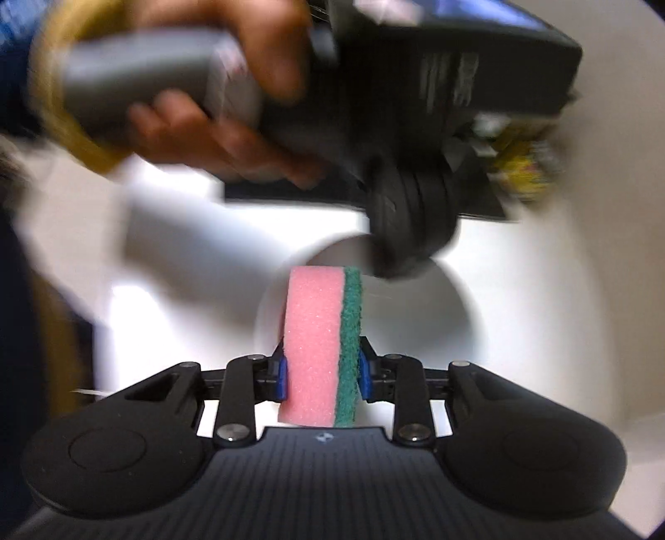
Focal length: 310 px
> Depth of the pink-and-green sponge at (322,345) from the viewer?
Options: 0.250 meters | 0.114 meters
0.114 meters
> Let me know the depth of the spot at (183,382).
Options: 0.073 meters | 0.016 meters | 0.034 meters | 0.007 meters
0.073 meters
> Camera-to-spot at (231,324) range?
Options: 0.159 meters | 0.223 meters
0.223 meters
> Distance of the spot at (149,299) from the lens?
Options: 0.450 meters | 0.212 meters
0.212 meters
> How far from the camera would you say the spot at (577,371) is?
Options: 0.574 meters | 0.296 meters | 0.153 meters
0.296 meters
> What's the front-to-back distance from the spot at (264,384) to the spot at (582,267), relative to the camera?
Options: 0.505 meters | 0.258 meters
0.258 meters
